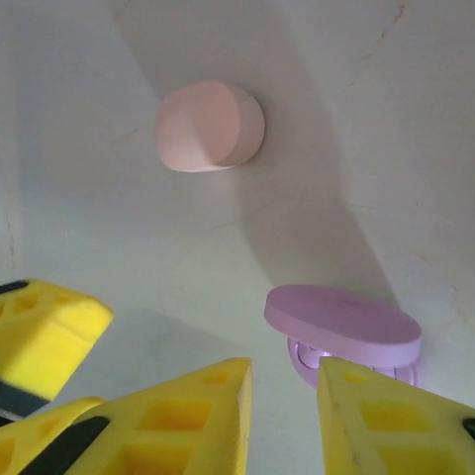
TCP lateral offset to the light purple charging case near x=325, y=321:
Right by 1.3 centimeters
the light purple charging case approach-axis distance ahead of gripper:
3.6 centimeters
